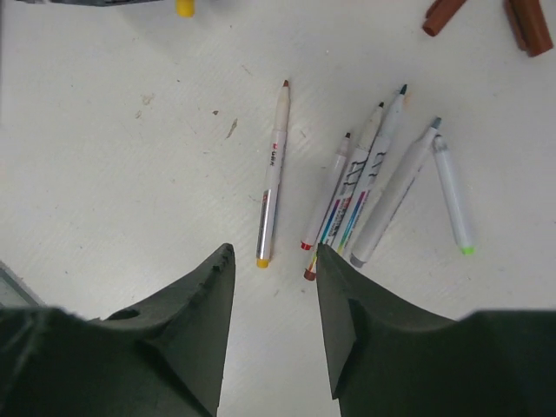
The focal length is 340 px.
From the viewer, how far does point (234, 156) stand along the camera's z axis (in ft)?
0.806

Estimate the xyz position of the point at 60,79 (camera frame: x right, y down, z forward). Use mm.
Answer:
(-167, -100, 256)

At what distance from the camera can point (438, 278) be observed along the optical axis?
0.239m

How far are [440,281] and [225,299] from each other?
0.592ft

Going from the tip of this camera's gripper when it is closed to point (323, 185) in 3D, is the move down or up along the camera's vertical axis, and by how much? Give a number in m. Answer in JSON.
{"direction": "up", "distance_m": 0.036}

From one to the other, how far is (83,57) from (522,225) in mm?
333

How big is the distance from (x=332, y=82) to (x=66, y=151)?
212 mm

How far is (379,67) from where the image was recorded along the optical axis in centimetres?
21.9

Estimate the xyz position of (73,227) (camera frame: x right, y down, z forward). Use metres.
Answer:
(-0.171, 0.014, 0.279)

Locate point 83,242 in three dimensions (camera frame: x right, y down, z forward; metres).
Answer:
(-0.163, 0.027, 0.280)

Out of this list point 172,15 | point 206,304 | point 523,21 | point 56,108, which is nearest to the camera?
point 206,304

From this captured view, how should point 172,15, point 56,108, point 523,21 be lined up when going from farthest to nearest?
point 56,108, point 172,15, point 523,21

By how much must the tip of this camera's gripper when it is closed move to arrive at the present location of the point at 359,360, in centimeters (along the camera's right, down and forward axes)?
(1.9, 1.5, -7.7)

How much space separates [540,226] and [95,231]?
329 mm

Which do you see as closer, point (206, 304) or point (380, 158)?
point (206, 304)

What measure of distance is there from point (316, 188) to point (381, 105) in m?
0.069

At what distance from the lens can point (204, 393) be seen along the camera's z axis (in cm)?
8.8

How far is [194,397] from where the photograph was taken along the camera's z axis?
0.252 ft

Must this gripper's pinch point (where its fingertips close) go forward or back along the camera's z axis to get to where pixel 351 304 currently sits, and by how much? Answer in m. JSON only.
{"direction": "back", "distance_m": 0.067}

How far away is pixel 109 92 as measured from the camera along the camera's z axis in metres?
0.251

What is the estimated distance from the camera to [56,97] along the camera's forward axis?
0.850 ft

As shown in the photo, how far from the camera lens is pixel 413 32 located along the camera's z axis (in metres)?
0.212

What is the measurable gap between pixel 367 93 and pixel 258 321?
0.616 ft

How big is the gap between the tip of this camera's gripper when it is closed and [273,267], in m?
0.111

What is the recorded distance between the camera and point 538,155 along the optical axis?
21.4 centimetres

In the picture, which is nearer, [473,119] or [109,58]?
[473,119]

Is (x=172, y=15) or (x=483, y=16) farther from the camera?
(x=172, y=15)
